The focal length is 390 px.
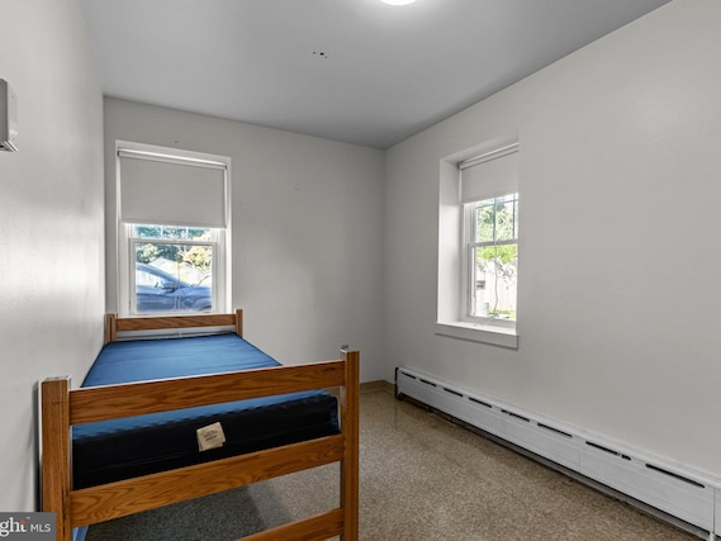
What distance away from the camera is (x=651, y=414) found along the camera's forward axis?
1911mm

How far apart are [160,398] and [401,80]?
94.0 inches

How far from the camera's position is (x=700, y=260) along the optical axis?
1.75m

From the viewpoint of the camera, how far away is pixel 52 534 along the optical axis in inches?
43.5

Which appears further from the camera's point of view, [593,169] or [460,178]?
[460,178]

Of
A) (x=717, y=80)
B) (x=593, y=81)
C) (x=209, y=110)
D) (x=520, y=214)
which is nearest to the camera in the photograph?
(x=717, y=80)

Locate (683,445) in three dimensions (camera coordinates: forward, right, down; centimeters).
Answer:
(179, 154, 83)

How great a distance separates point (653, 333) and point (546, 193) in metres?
1.02

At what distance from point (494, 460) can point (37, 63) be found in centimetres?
292

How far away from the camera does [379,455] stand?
2.59 metres

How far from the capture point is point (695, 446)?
1757mm

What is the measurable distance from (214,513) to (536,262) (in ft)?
7.70

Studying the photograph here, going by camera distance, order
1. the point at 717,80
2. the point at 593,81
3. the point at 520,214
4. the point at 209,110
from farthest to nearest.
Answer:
the point at 209,110 → the point at 520,214 → the point at 593,81 → the point at 717,80

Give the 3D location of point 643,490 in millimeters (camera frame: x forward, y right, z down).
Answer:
(1875, 1399, 1090)

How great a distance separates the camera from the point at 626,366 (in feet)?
6.63

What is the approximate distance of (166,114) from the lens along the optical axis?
125 inches

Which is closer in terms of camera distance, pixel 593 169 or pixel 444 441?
pixel 593 169

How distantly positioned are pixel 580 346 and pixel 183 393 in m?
2.11

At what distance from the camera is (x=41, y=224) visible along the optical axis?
48.4 inches

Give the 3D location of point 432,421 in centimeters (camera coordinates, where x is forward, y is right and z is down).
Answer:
(319, 60, 125)

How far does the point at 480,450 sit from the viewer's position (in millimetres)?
2638

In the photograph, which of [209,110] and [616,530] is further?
[209,110]

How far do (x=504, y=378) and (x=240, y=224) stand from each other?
2.48m
